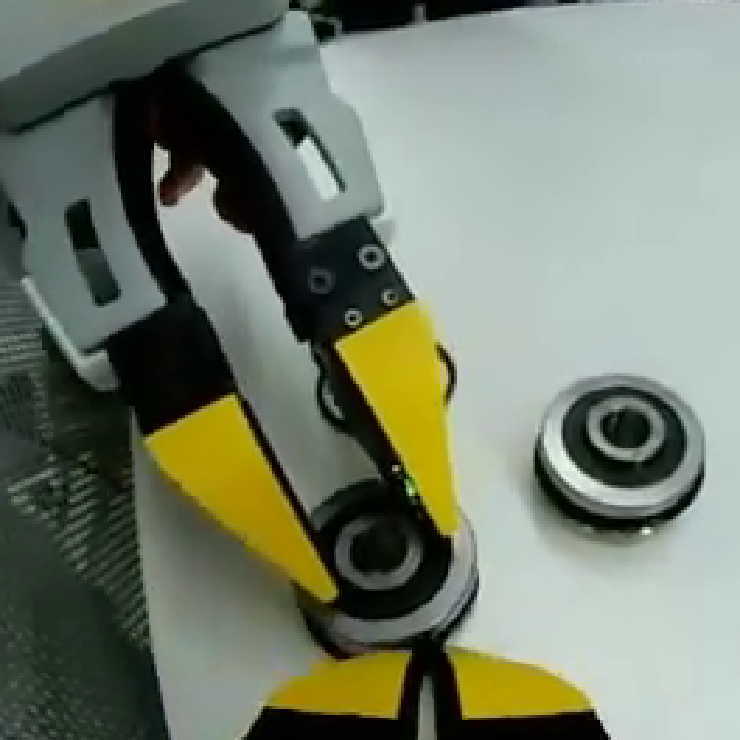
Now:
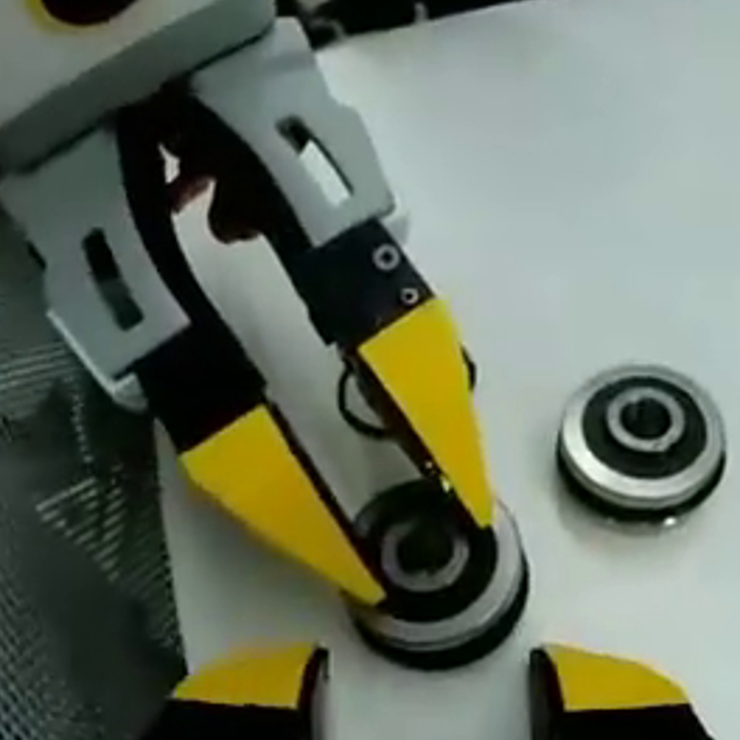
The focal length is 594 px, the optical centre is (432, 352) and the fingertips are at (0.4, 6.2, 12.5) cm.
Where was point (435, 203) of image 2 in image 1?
[426, 196]
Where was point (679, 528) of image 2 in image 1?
[653, 538]
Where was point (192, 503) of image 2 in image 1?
[156, 489]
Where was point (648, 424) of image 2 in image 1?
[628, 434]
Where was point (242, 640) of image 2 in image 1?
[201, 633]
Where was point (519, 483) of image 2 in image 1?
[495, 485]
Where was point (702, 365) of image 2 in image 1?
[685, 377]
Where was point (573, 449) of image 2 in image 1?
[551, 454]
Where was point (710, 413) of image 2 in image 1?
[691, 426]
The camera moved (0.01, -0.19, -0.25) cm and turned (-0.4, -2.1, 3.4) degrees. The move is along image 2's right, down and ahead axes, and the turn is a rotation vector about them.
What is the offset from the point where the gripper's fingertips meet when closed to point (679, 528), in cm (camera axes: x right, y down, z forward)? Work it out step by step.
Match in image 1: (653, 538)
Lens distortion: too large to triangulate
Estimated depth ≈ 13.5 cm
Right of the camera ≈ 6.2 cm
Down from the camera ≈ 4.4 cm
From the fingertips = (right, down, depth) − fingertips = (6.2, 4.4, 13.5) − (0.4, 6.2, 12.5) = (5.8, -1.8, 1.0) cm
Between the fingers? no
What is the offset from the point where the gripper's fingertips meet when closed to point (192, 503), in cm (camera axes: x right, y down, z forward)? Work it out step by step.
Match in image 1: (156, 489)
Lens distortion: too large to triangulate
Estimated depth ≈ 16.7 cm
Right of the camera ≈ -7.3 cm
Down from the camera ≈ 4.6 cm
From the fingertips = (right, down, depth) − fingertips = (-7.3, 4.6, 16.7) − (0.4, 6.2, 12.5) = (-7.7, -1.6, 4.2) cm
Between the fingers? no
